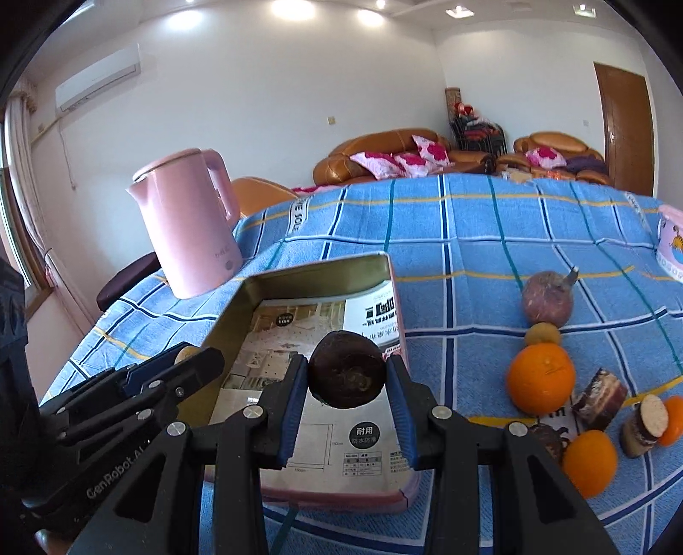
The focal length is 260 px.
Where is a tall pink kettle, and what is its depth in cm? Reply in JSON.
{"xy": [188, 224], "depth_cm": 31.8}
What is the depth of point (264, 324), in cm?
25.8
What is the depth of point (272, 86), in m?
1.823
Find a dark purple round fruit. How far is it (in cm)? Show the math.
Location: (347, 369)
Edges: (312, 353), (381, 388)
Size in pixels = sqrt((381 - 312)^2 + (388 - 353)^2) = 77 px
Actual size ≈ 3.6 cm
Depth = focal length * actual size / size in pixels = 260 * 3.6 / 77 = 12.2 cm
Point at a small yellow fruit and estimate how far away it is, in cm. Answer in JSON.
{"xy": [541, 332], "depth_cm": 14.6}
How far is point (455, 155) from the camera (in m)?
2.731
